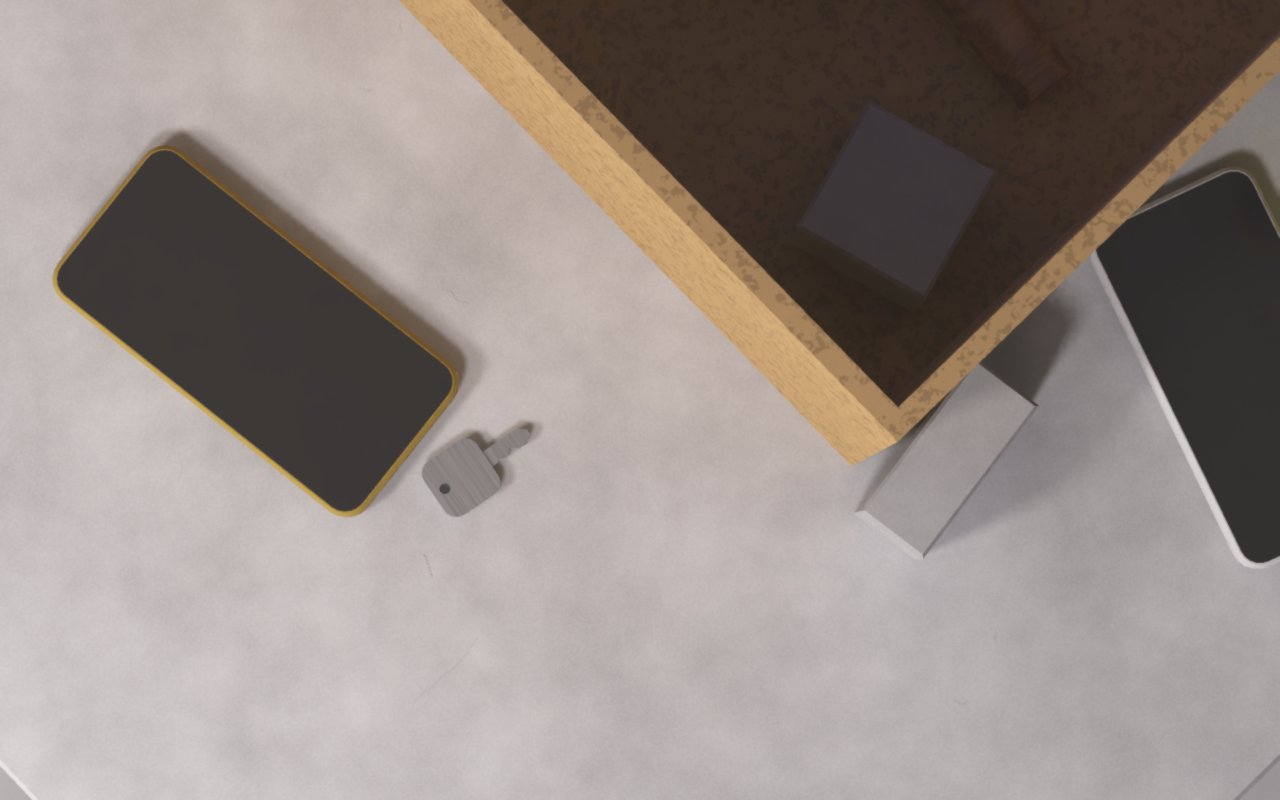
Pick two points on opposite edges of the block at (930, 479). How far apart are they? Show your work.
True size ~ 7.1 cm
Endpoints: (887, 537), (1005, 381)
Size in pixels = sqrt((1005 - 887)**2 + (537 - 381)**2) = 196 px
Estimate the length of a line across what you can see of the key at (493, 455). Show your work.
True size ~ 4.2 cm
Endpoints: (434, 495), (528, 433)
Size in pixels = sqrt((528 - 434)**2 + (495 - 433)**2) = 113 px
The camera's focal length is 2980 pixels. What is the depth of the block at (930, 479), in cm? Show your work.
Depth = focal length * true size / size in pixels = 2980 * 7.1 / 196 = 107.9 cm
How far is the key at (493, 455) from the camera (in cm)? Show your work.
Depth = focal length * true size / size in pixels = 2980 * 4.2 / 113 = 110.8 cm
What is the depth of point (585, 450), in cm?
111.6
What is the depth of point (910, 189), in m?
1.065
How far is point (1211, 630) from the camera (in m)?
1.111
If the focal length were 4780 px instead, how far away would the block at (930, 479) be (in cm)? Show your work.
Depth = focal length * true size / size in pixels = 4780 * 7.1 / 196 = 173.2 cm
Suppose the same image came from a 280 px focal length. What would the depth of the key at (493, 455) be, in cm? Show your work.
Depth = focal length * true size / size in pixels = 280 * 4.2 / 113 = 10.4 cm
